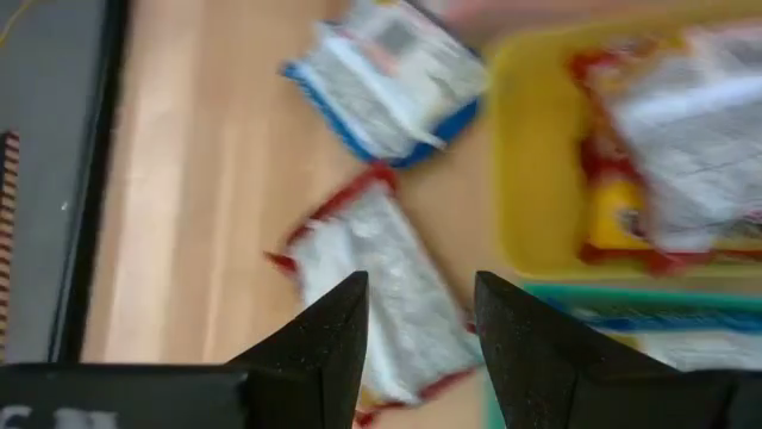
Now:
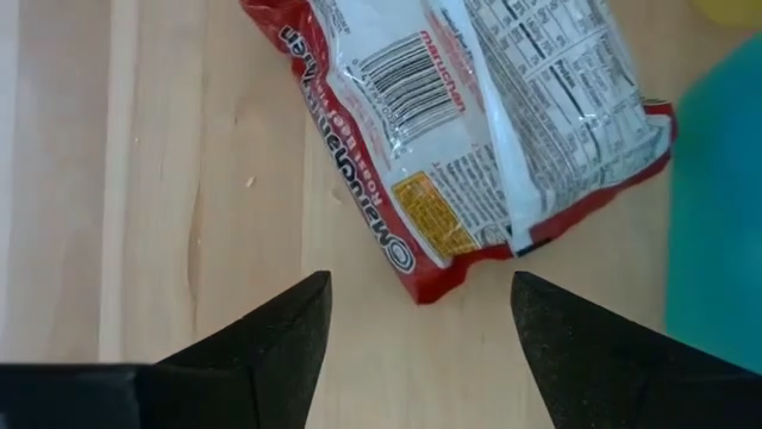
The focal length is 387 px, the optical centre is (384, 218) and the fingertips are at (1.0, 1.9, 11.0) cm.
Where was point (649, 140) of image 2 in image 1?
[462, 354]
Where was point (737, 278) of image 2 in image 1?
out of view
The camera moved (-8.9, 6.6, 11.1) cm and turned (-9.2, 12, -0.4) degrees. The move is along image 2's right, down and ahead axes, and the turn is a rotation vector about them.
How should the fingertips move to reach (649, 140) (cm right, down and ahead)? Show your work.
Match in image 1: (462, 354)
Lens distortion: small
With the camera's turn undone = (462, 354) rotated by (9.2, -12, 0.4) degrees = (378, 286)
Disparity in x = 378 - 649 = -271 px
Pixels from centre = 378 - 384 = -6 px
Depth = (focal length × move right - pixels from centre × move ahead) / disparity = (387 × (-8.9) - (-6) × 11.1) / (-271) = (-3444.3 - (-66.6)) / (-271) = -3377.7 / (-271) = 12.5 cm
Right of the camera = (x - centre x) × depth / focal length = (649 - 384) × 12.5 / 387 = 8.6 cm
Down from the camera = (y - centre y) × depth / focal length = (140 - 218) × 12.5 / 387 = -2.5 cm
From the fingertips = (right, down, depth) - fingertips = (8.6, -2.5, 12.5) - (1.0, 1.9, 11.0) = (7.6, -4.4, 1.5) cm
Would the fingertips close on that exact spot? no
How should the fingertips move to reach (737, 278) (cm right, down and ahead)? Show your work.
Match in image 1: out of view, so can't triangulate
Estimated depth ≈ 11.7 cm
Right of the camera = (x - centre x) × depth / focal length = (737 - 384) × 11.7 / 387 = 10.7 cm
Down from the camera = (y - centre y) × depth / focal length = (278 - 218) × 11.7 / 387 = 1.8 cm
From the fingertips = (right, down, depth) - fingertips = (10.7, 1.8, 11.7) - (1.0, 1.9, 11.0) = (9.7, -0.1, 0.7) cm
Would the fingertips close on that exact spot? no
